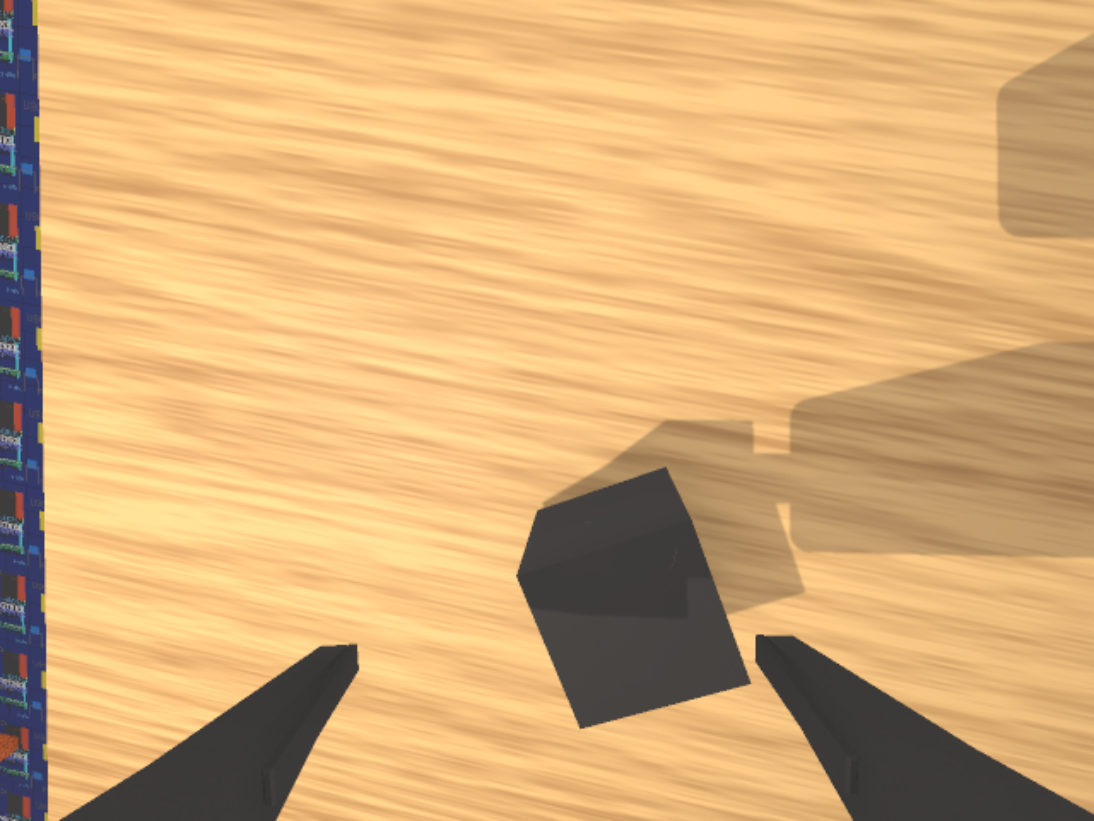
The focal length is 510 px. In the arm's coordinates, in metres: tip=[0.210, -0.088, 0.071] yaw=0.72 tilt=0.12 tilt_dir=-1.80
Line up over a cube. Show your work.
Cube: at (628, 601)
Going straight down, the gripper lands at: (563, 593)
Offset right in the picture: about 0.017 m
Offset up in the picture: about -0.002 m
Picture right, in the arm's axes = (cos(yaw), sin(yaw)) = (cos(0.72), sin(0.72)) = (0.752, 0.659)
Picture up, in the arm's axes = (-sin(yaw), cos(yaw)) = (-0.659, 0.752)
Move = offset right * picture right + offset up * picture up = 0.017 * (0.752, 0.659) + (-0.002) * (-0.659, 0.752) = (0.014, 0.010) m
Target = tip + move = (0.210, -0.088) + (0.014, 0.010) = (0.224, -0.078) m
Distance to move = sqrt(0.014^2 + 0.010^2) = 0.017 m
Lined up already (within 0.02 m)? 0.017 < 0.02, so yes
